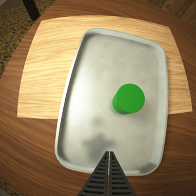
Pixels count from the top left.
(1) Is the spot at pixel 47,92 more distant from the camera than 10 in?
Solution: No
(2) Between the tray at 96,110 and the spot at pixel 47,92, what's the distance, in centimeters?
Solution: Approx. 10.7 cm
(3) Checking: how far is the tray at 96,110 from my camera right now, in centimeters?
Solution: Approx. 20.3 cm
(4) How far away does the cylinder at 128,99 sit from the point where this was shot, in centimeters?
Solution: Approx. 16.3 cm
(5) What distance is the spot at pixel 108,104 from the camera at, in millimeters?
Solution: Approx. 206 mm
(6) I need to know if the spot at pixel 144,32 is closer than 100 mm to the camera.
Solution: No
